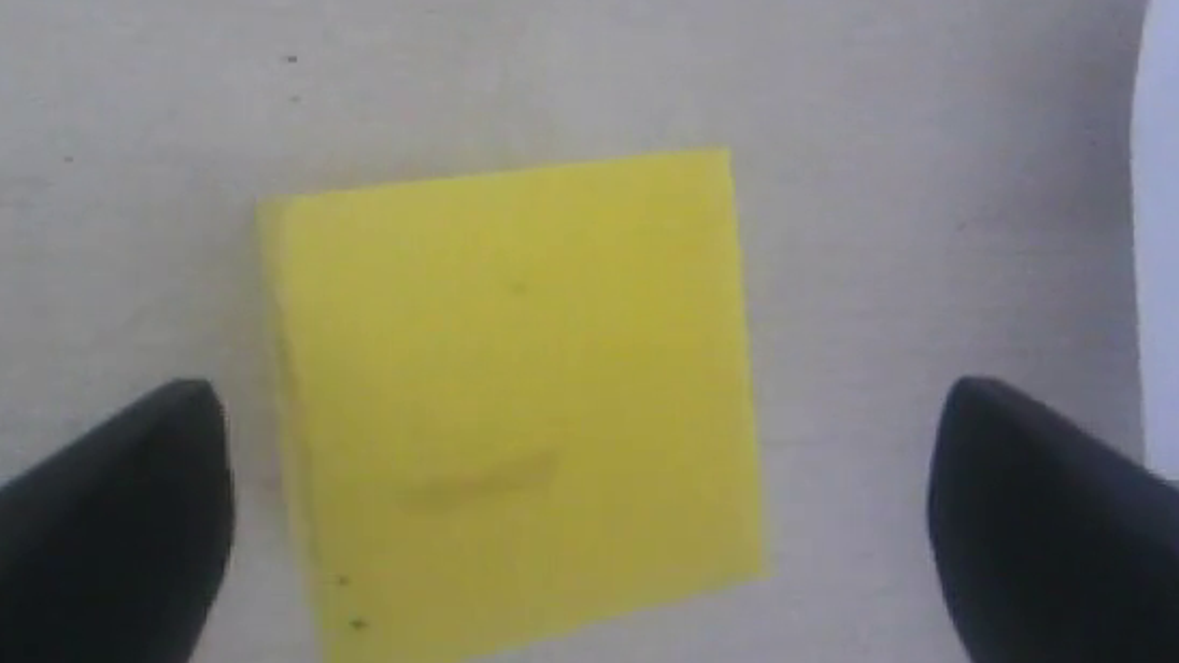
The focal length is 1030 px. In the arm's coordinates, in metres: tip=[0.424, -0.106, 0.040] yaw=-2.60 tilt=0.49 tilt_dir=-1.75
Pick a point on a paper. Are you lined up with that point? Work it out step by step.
Paper: at (515, 377)
Where the gripper would land: (556, 477)
Gap right in the picture ≈ -0.005 m
Gap up in the picture ≈ 0.013 m
Picture right, in the arm's axes = (cos(yaw), sin(yaw)) = (cos(-2.60), sin(-2.60)) = (-0.857, -0.516)
Picture up, in the arm's axes = (-sin(yaw), cos(yaw)) = (0.516, -0.857)
Move = gap right × picture right + gap up × picture up = -0.005 × (-0.857, -0.516) + 0.013 × (0.516, -0.857) = (0.011, -0.009) m
Goal = tip + move = (0.424, -0.106) + (0.011, -0.009) = (0.435, -0.115) m
Distance to move = √(0.011² + (-0.009)²) = 0.014 m
Lined up (within 0.02 m)? 0.014 < 0.02, so yes
